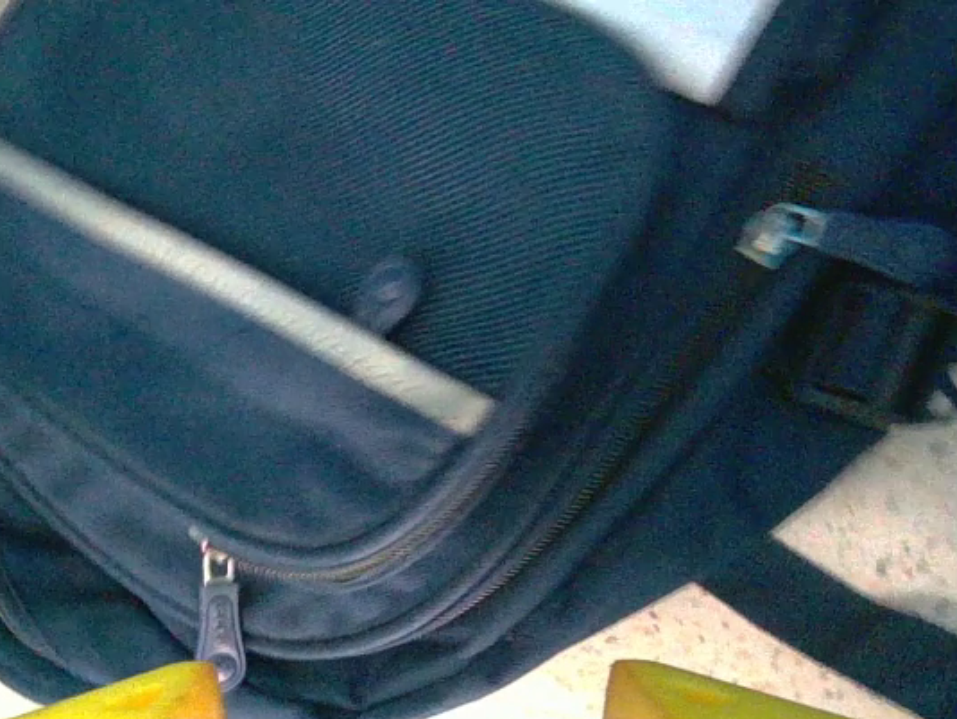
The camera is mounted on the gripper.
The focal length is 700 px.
From where the picture was taken, the bag @ (373, 341) is about 6.5 inches away.
The silver zipper slider @ (784, 228) is roughly 0.5 inches across.
The range from the camera to the silver zipper slider @ (784, 228) is 6.4 inches.
